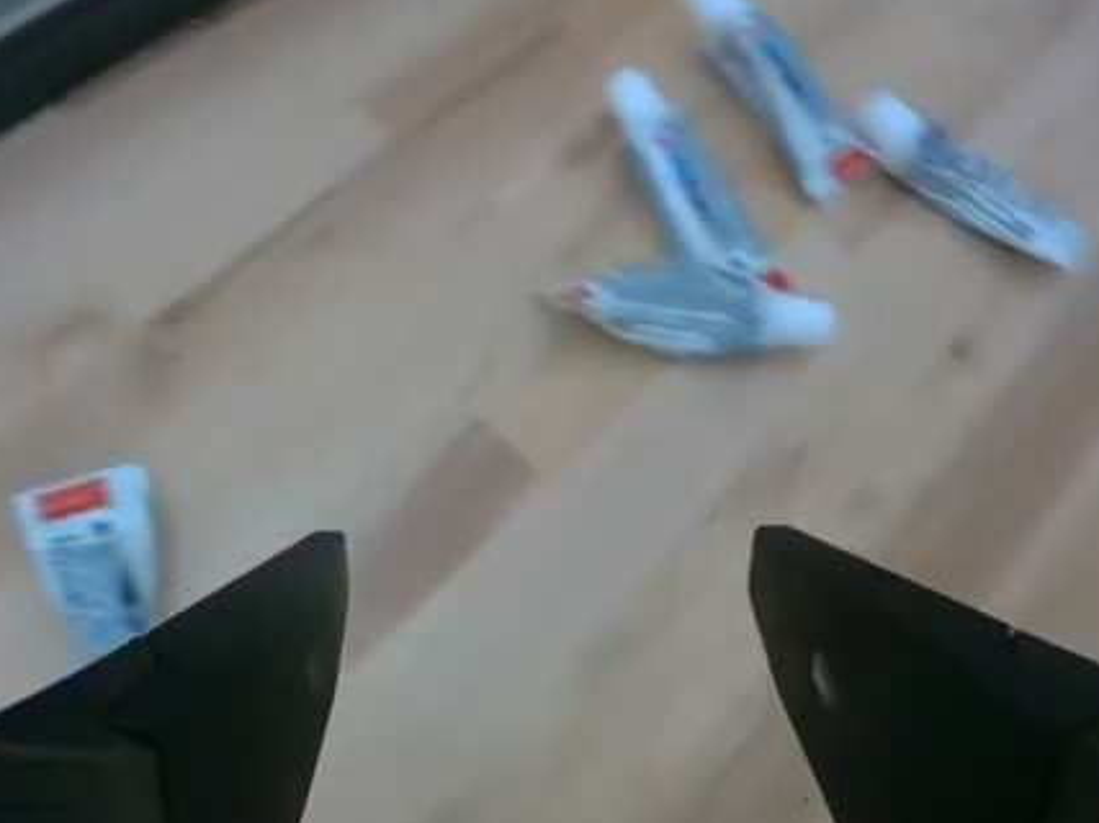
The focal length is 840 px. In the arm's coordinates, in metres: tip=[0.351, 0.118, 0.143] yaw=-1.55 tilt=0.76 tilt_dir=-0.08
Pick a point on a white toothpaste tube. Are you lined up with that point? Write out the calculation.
White toothpaste tube: at (86, 513)
Spot straight below the gripper: (474, 671)
Offset right in the image ≈ -0.116 m
Offset up in the image ≈ 0.042 m
Image right, in the arm's axes = (cos(yaw), sin(yaw)) = (cos(-1.55), sin(-1.55)) = (0.021, -1.000)
Image up, in the arm's axes = (-sin(yaw), cos(yaw)) = (1.000, 0.021)
Move = offset right · image right + offset up · image up = -0.116 · (0.021, -1.000) + 0.042 · (1.000, 0.021) = (0.040, 0.117) m
New position = tip + move = (0.351, 0.118) + (0.040, 0.117) = (0.391, 0.235) m
Distance to move = √(0.040² + 0.117²) = 0.124 m
Lined up (within 0.02 m)? 0.124 ≥ 0.02, so no
